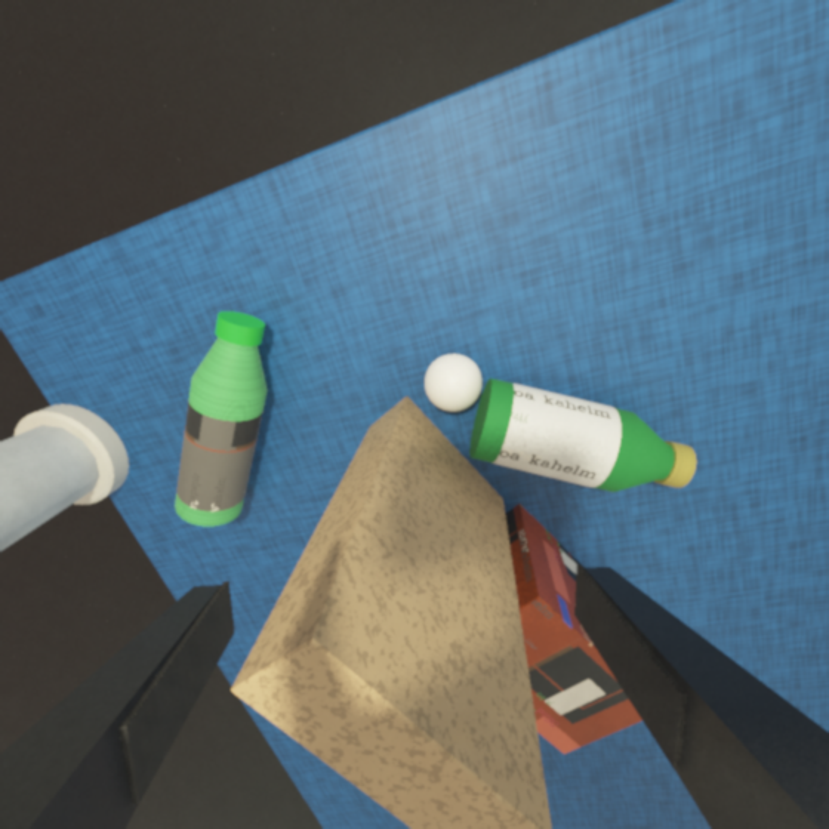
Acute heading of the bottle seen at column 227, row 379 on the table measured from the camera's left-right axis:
71 degrees
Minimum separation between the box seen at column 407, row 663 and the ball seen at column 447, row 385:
0.7 inches
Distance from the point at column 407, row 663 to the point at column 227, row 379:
8.5 inches
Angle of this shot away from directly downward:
23 degrees
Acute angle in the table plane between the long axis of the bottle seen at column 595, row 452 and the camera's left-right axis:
12 degrees
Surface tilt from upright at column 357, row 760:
90 degrees
